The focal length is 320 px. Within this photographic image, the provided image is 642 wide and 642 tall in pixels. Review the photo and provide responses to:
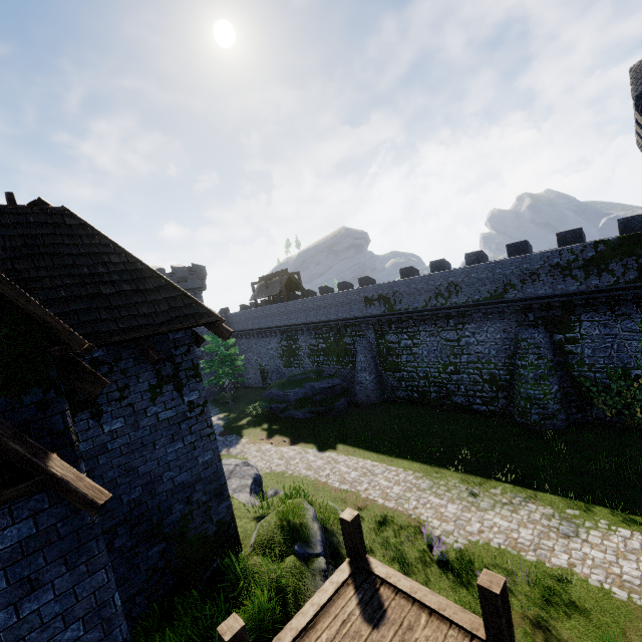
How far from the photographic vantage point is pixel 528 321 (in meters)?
20.0

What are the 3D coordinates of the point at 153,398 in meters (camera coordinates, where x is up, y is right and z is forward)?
(-1.69, -3.63, 6.97)

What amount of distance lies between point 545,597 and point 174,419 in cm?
1177

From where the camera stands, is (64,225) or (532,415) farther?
(532,415)

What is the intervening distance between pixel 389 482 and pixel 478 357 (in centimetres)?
1124

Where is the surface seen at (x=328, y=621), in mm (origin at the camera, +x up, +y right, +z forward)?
(-5707, 143, 6098)

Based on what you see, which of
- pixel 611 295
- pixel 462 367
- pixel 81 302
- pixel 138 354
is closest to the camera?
pixel 81 302

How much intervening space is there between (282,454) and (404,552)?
37.5ft

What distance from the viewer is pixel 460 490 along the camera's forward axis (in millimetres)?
14914

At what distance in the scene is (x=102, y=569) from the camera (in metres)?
3.69

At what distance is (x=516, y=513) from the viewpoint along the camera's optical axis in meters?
12.9

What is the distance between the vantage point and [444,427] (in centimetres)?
2122

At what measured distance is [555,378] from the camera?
18797 millimetres

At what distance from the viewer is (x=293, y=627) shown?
6.02 metres

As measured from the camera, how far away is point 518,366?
791 inches

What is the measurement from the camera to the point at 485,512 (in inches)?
523

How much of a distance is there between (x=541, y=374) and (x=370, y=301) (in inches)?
520

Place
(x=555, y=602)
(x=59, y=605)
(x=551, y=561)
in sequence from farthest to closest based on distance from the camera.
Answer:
(x=551, y=561) > (x=555, y=602) > (x=59, y=605)

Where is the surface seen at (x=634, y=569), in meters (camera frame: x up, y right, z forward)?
(-7.57, 9.55, 9.78)

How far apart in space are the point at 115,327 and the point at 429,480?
1566 centimetres

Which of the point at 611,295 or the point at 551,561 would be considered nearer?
the point at 551,561

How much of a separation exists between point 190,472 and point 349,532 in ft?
12.6

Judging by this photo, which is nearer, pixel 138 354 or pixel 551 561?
pixel 138 354
